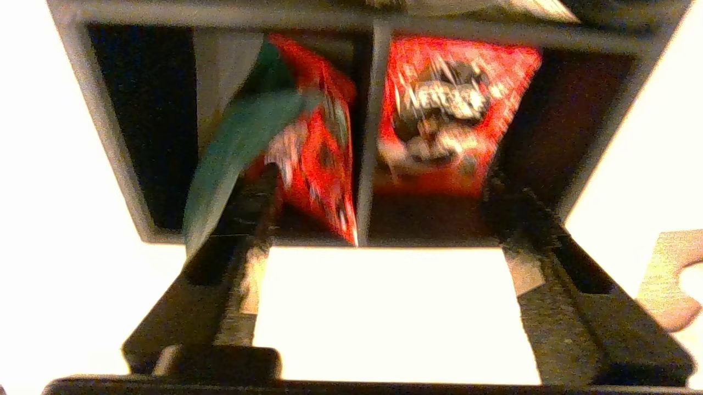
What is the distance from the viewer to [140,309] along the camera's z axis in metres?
0.324
